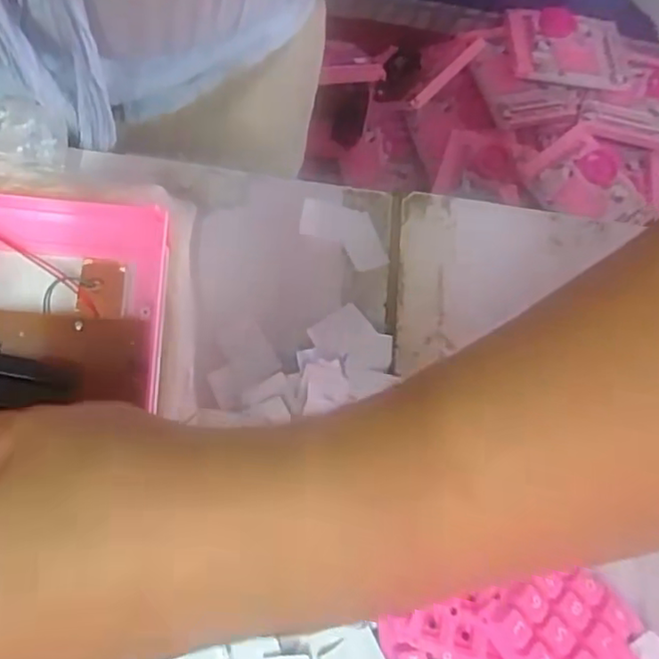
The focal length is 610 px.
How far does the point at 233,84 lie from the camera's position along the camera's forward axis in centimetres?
38.8

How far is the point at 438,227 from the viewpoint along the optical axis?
330 millimetres

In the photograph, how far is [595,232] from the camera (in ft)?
1.171

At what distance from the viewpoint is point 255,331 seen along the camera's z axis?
30.8 cm

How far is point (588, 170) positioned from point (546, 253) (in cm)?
62.4

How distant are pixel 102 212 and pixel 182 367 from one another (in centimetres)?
7.7

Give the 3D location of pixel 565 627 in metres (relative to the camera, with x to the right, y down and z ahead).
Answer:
(0.090, 0.119, 0.288)

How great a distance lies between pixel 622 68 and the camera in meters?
0.974

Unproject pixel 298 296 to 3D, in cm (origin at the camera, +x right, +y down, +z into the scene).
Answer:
(-1.9, -1.9, 31.9)

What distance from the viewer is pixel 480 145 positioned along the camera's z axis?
0.917 metres

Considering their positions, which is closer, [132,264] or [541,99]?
[132,264]

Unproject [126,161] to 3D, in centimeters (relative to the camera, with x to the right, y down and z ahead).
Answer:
(-10.6, -8.7, 29.5)

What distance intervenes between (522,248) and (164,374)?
20.3cm

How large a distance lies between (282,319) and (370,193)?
0.082 m

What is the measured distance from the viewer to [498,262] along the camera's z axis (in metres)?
0.340

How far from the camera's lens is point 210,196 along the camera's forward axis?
12.15 inches

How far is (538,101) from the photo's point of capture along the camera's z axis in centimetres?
94.8

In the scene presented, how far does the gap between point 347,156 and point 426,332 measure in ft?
2.380

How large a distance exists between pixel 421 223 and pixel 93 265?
167 mm
